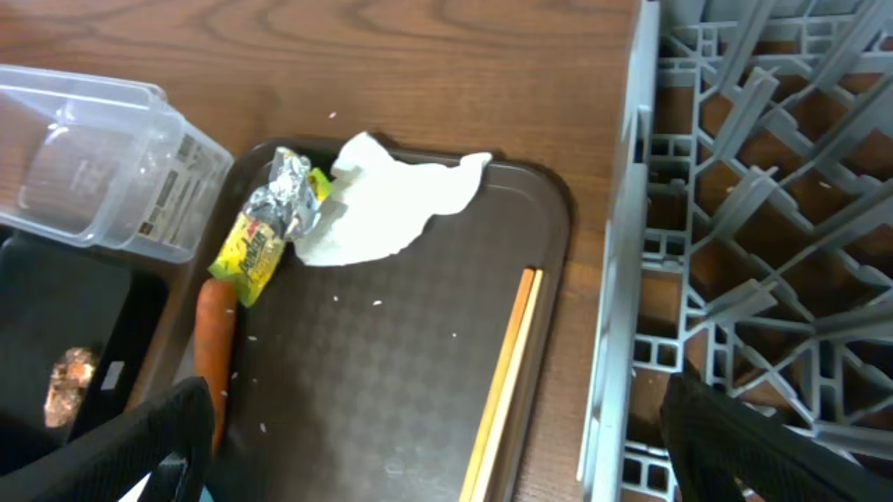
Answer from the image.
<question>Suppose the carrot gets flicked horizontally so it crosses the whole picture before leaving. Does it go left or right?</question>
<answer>right</answer>
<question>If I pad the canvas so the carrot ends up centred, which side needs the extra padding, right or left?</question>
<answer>left</answer>
